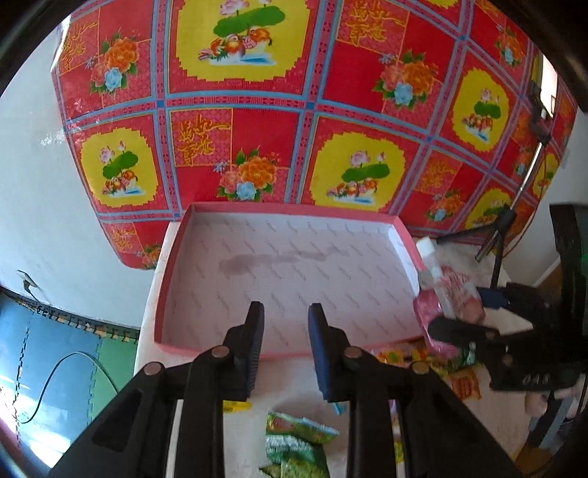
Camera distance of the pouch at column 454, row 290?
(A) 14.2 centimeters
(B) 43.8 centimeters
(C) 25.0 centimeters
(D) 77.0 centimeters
(A)
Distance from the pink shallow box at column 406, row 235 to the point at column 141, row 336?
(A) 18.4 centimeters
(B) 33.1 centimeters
(B)
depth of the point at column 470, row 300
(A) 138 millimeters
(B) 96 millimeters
(A)
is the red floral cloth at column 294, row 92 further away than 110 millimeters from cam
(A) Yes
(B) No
(A)
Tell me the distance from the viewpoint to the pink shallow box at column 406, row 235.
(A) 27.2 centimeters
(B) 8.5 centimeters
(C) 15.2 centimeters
(A)
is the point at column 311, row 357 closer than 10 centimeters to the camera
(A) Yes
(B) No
(B)
